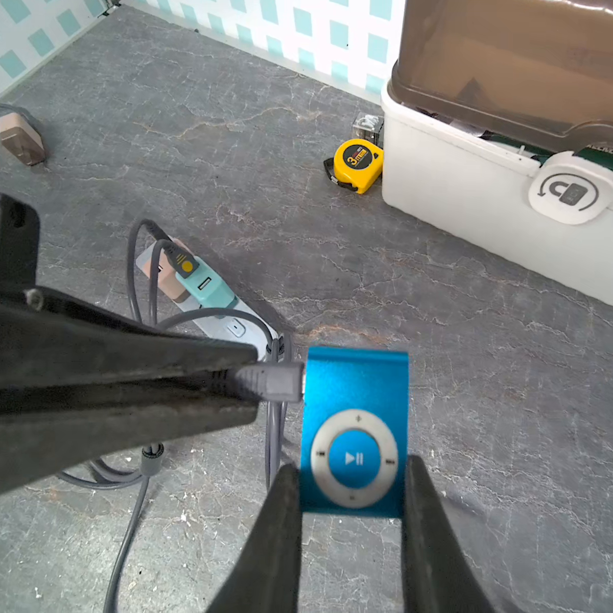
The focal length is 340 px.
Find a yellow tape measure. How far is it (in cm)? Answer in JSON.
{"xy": [357, 162], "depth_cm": 39.9}
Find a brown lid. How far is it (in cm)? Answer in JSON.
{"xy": [564, 77], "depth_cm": 21.1}
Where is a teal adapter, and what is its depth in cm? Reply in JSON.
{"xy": [200, 289], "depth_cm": 29.2}
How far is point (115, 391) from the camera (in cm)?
8.2
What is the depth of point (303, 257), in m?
0.383
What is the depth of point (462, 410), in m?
0.315
